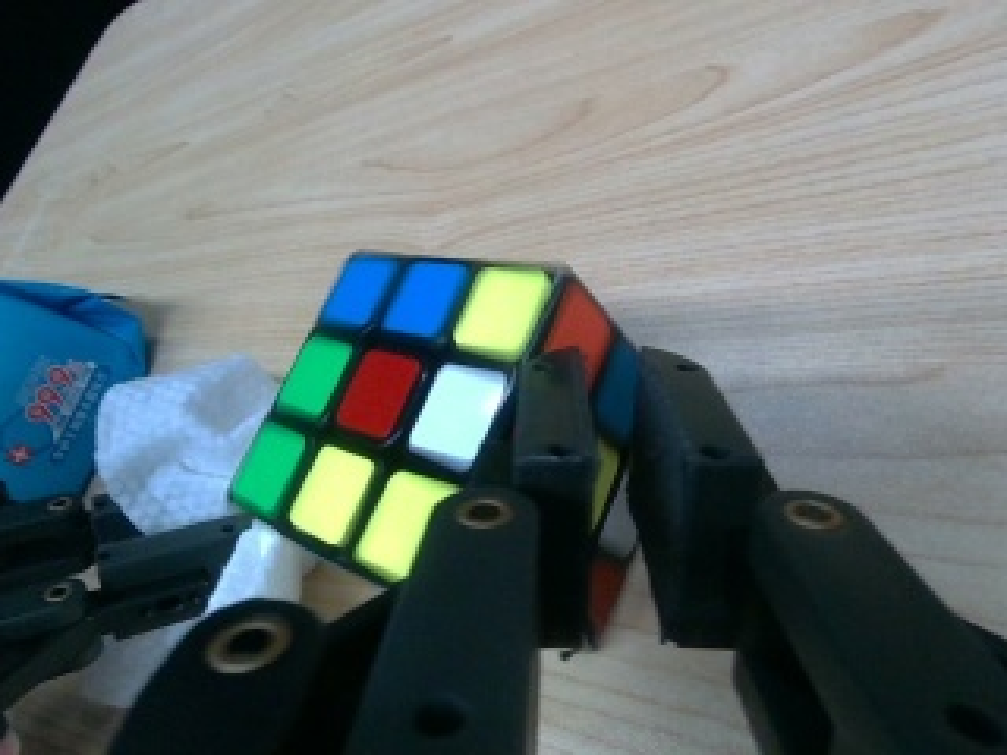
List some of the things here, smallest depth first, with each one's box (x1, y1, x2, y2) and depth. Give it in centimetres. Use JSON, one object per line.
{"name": "rubik's cube", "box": [230, 252, 636, 585], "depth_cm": 12.6}
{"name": "white tissue", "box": [82, 355, 315, 708], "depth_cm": 16.6}

